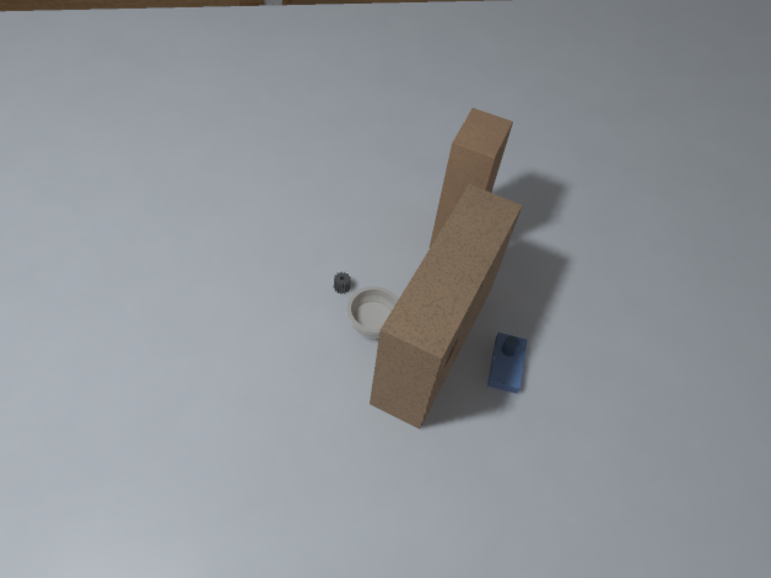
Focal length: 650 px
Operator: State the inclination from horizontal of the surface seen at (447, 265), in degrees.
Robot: 0°
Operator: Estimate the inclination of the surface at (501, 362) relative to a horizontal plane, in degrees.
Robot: 1°
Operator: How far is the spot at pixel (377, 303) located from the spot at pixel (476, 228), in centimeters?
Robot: 17 cm
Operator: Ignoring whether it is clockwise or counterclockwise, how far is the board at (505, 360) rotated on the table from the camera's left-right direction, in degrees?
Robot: 76°
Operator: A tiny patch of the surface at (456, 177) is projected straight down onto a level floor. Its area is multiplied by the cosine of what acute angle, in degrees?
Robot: 90°
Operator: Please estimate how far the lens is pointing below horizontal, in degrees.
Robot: 54°
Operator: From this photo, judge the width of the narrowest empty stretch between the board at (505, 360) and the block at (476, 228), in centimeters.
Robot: 3 cm
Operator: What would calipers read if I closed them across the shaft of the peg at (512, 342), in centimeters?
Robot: 2 cm
